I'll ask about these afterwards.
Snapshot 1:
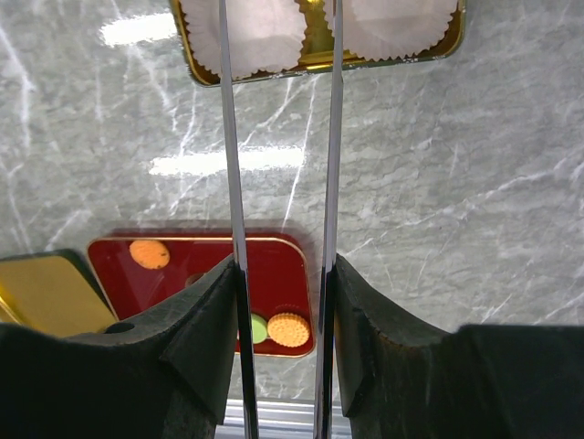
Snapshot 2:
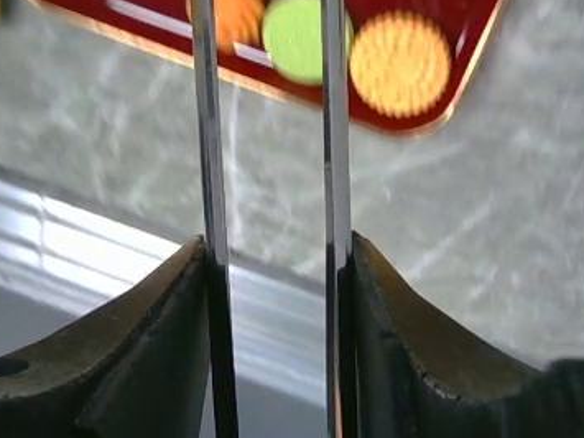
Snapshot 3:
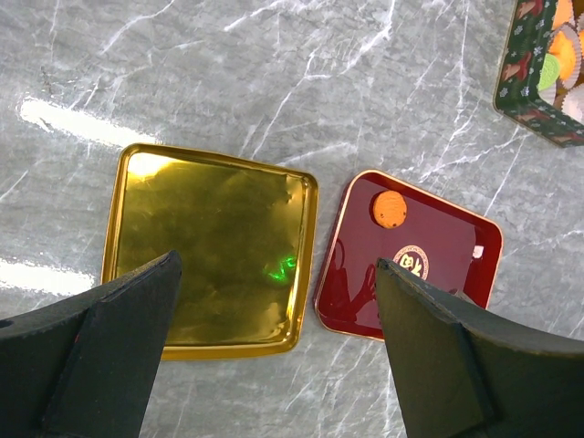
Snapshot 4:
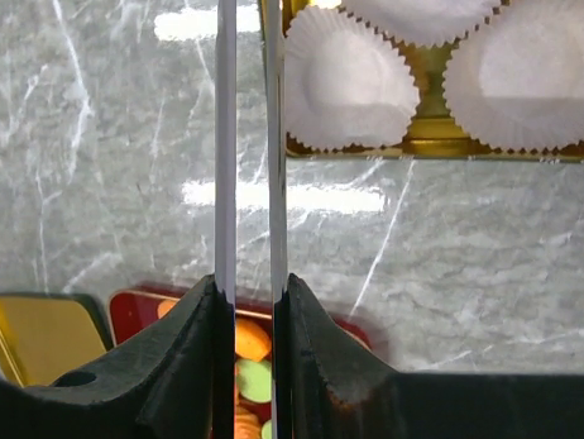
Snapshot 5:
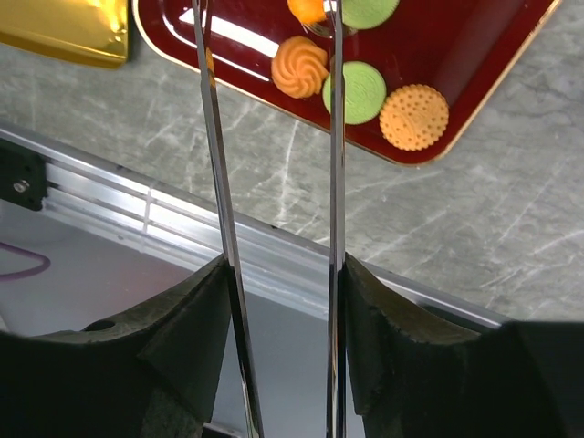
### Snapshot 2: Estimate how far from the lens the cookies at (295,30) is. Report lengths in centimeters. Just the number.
30.9

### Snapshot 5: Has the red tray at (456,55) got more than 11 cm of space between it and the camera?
Yes.

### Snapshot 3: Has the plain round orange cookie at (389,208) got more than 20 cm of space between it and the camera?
Yes.

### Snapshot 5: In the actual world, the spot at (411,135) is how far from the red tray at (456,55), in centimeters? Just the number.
5.9

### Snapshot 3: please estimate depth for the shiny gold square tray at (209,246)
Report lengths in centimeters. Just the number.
31.7

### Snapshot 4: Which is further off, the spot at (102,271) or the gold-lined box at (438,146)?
spot at (102,271)

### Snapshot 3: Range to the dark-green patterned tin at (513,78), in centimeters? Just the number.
43.1

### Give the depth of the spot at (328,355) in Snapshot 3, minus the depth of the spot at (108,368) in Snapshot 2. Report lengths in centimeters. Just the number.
29.7

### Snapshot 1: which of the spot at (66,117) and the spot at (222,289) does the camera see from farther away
spot at (66,117)

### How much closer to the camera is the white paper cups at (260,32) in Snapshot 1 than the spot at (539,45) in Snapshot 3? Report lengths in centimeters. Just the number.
16.0

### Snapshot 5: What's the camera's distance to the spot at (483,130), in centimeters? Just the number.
26.9

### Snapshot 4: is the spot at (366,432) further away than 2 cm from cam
Yes.

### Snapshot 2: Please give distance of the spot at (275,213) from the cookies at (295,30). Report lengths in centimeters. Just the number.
11.5

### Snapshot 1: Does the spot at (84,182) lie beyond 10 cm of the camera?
Yes.

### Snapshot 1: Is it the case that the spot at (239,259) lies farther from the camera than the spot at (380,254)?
No.

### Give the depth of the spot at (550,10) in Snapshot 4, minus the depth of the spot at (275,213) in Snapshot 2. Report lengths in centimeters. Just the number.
-14.8

